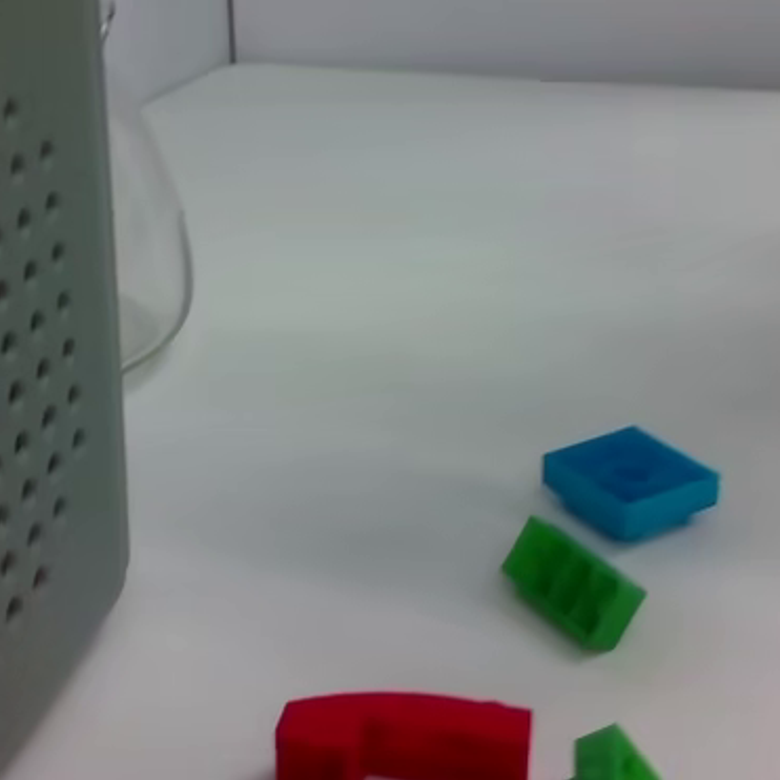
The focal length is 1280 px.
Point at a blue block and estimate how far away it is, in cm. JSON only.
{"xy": [633, 486], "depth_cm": 32.6}
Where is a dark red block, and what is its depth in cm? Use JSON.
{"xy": [446, 743], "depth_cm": 24.8}
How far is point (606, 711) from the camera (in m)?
0.269
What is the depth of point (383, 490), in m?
0.352
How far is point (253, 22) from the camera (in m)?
0.844
